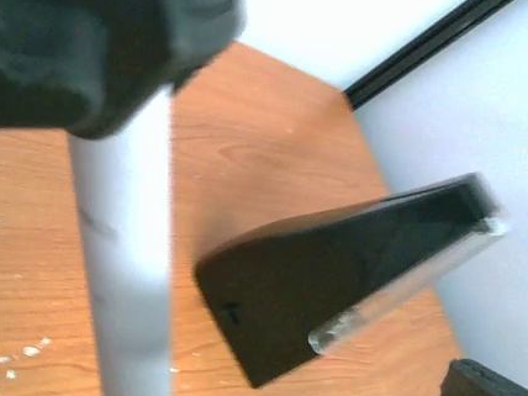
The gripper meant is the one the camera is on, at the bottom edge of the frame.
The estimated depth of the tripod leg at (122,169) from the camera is 6 centimetres.
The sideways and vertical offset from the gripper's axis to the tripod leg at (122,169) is 1 centimetre to the left and 5 centimetres up.
